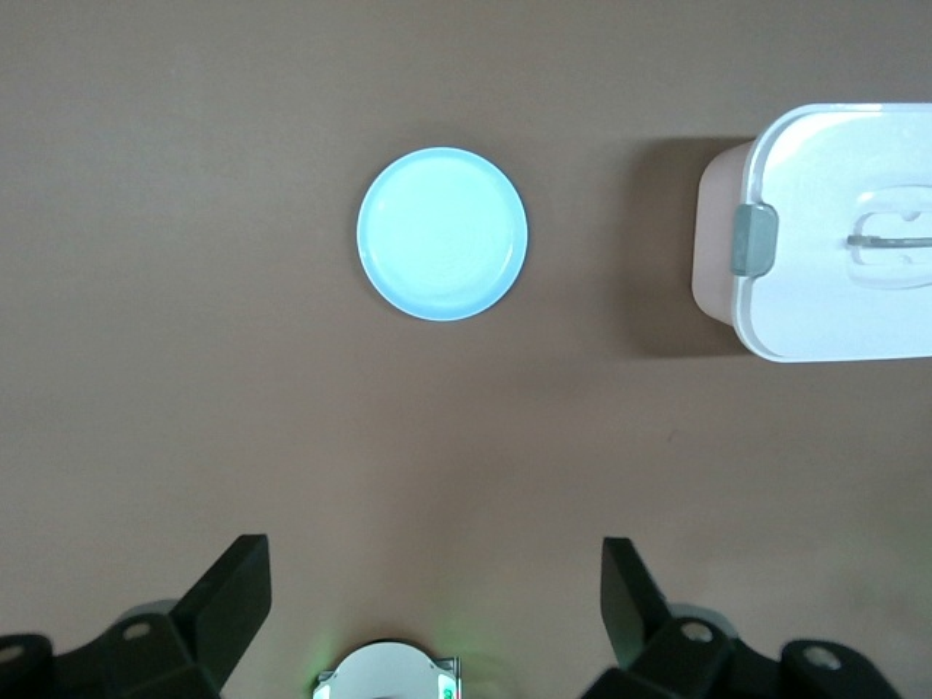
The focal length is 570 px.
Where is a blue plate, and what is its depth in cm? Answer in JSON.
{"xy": [441, 233], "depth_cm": 62.8}
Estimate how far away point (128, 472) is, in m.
0.65
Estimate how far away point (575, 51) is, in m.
0.61
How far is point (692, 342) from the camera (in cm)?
70.0
